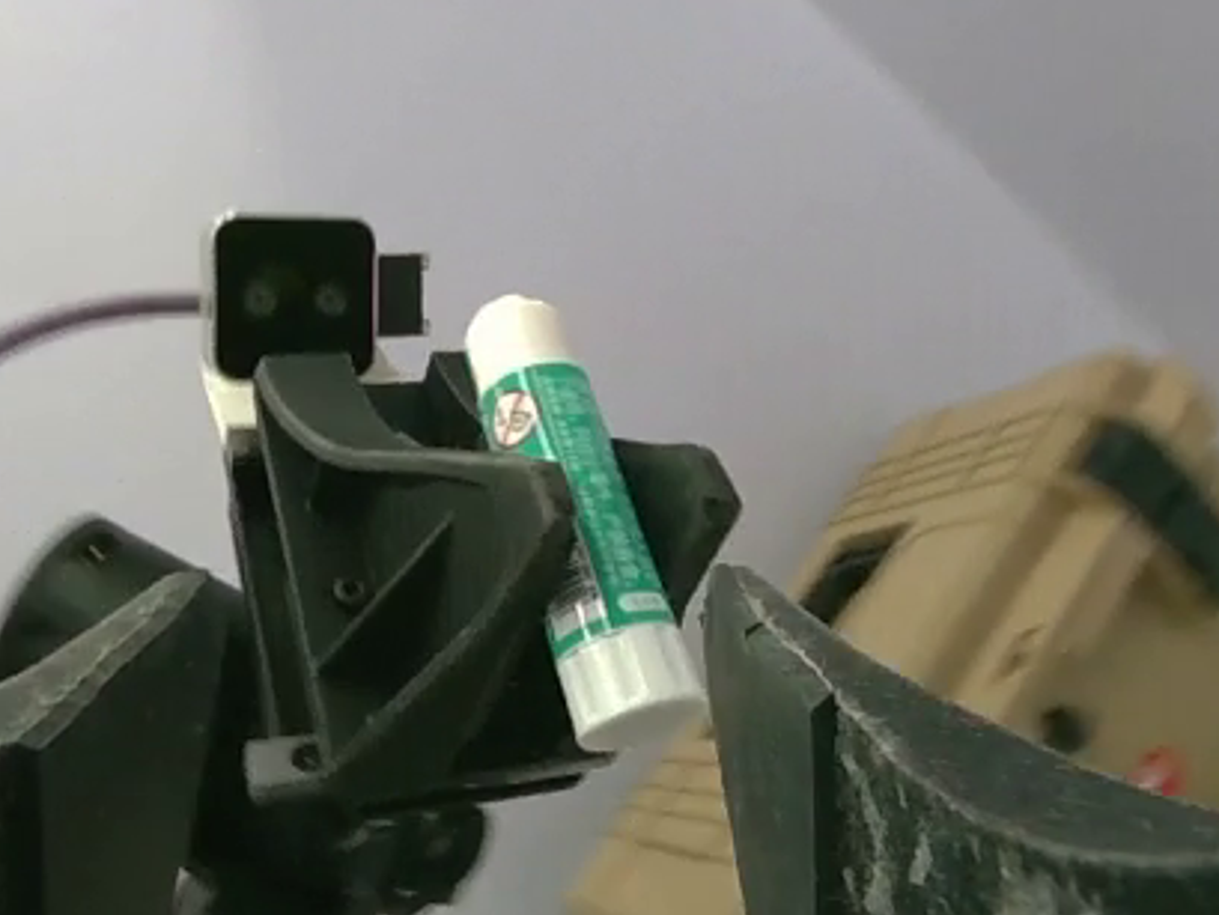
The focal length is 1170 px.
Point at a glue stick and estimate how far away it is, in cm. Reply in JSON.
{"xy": [624, 663], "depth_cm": 16.7}
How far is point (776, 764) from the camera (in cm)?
10.7
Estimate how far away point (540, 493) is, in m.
0.166
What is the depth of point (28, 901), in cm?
9.0
